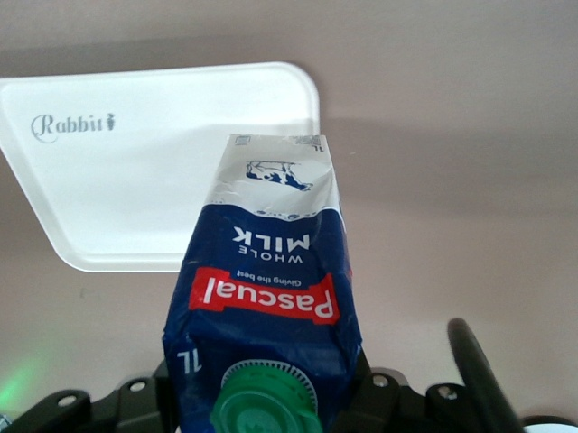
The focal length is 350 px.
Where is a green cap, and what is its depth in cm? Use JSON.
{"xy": [264, 409], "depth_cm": 11.0}
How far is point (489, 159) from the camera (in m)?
0.322
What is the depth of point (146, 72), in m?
0.293
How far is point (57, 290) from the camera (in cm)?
44.9
